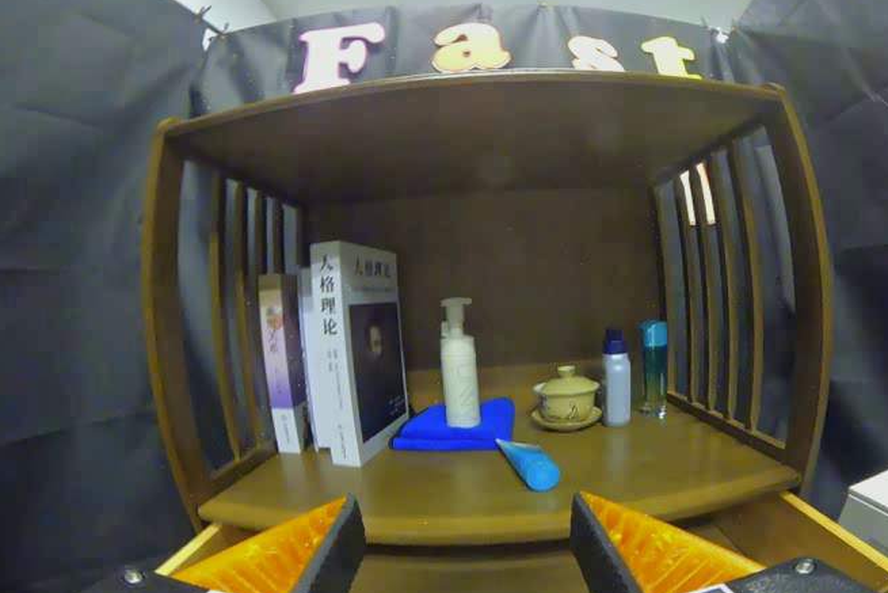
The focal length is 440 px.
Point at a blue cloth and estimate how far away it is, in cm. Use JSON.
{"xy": [429, 434], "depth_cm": 49.2}
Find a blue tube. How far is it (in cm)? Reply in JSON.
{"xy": [537, 471], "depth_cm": 36.6}
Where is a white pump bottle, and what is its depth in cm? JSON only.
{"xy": [453, 342], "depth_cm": 53.2}
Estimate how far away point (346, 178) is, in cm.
50.0
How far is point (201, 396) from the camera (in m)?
0.89
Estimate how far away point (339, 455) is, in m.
0.44
